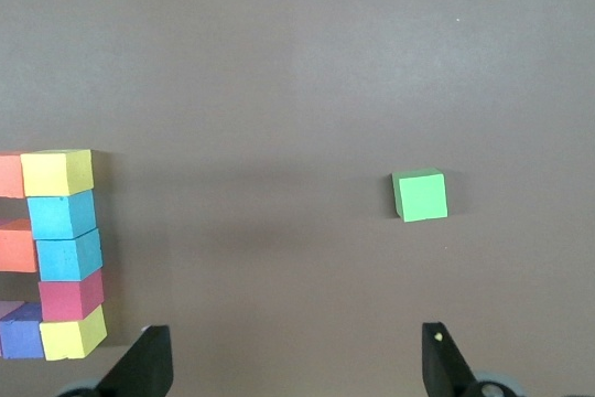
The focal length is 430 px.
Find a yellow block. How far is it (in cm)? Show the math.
Position in the image: (67, 340)
Edge pixels: (70, 321), (81, 358)
Span in pixels = √((81 − 70)² + (358 − 321)²) = 39 px
Physical span ≈ 5.9 cm
Distance from the camera = focal length × physical span / span in pixels = 430 × 5.9 / 39 = 65.1 cm
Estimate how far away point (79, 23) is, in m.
0.599
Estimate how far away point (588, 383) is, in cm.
66.4
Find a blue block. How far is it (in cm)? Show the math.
Position in the image: (57, 216)
Edge pixels: (60, 196), (65, 239)
Span in pixels = √((65 − 60)² + (239 − 196)²) = 43 px
Physical span ≈ 6.1 cm
Distance from the camera = focal length × physical span / span in pixels = 430 × 6.1 / 43 = 61.0 cm
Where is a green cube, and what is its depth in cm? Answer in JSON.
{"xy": [420, 191], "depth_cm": 56.5}
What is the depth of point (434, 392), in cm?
13.1
